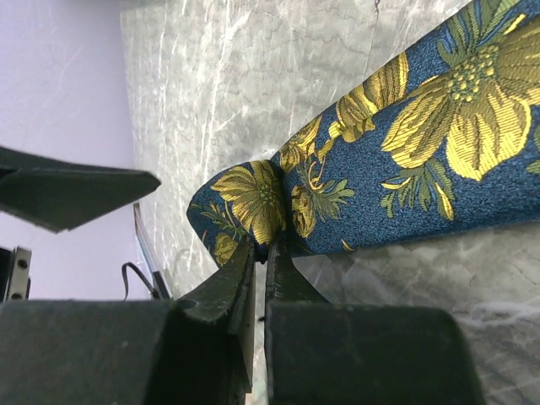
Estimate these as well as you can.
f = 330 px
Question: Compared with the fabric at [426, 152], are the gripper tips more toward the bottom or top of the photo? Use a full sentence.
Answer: The gripper tips are closer to the bottom edge than the fabric at [426, 152].

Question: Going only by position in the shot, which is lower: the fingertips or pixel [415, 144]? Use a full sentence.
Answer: The fingertips are lower in the shot.

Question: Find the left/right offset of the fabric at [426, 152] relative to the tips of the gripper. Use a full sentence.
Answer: The lateral move that lines the hand up with the fabric at [426, 152] is 4.0 centimeters right.

